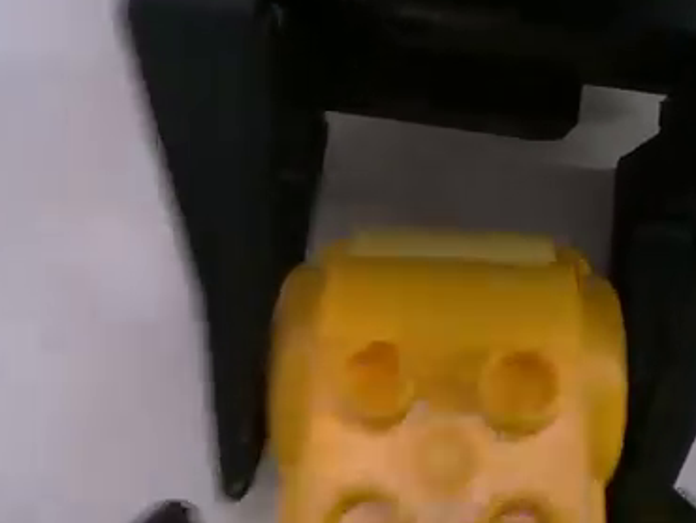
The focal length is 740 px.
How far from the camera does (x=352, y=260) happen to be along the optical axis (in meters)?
0.099

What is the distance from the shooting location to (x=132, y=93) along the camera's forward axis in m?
0.184

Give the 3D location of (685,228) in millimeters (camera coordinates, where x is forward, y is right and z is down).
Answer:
(108, 52, -5)

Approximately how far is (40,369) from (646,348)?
0.381 ft

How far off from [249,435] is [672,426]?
0.066 meters

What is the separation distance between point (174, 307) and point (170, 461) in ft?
0.105

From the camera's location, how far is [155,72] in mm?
100

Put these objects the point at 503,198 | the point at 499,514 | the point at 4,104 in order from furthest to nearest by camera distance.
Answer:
1. the point at 4,104
2. the point at 503,198
3. the point at 499,514

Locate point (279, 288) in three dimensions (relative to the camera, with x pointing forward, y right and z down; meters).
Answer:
(0.113, -0.010, 0.004)

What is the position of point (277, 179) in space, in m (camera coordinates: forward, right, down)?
(0.107, -0.010, -0.012)

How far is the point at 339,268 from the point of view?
9.8cm

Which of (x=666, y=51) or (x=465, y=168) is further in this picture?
(x=465, y=168)

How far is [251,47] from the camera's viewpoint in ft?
0.320

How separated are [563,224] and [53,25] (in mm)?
140

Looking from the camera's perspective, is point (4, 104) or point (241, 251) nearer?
point (241, 251)

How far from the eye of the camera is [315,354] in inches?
3.61

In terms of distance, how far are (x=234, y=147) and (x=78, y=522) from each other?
79 millimetres

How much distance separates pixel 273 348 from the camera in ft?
0.362

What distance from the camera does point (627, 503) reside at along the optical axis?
115 millimetres

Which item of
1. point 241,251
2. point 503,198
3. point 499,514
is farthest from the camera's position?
point 503,198

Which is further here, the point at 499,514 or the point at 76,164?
the point at 76,164

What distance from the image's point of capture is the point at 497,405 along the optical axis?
0.085 metres

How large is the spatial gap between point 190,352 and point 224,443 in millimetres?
35
